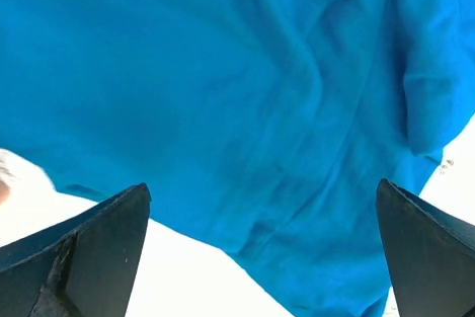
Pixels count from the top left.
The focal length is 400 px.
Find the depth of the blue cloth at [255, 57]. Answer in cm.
Its depth is about 17.7 centimeters.
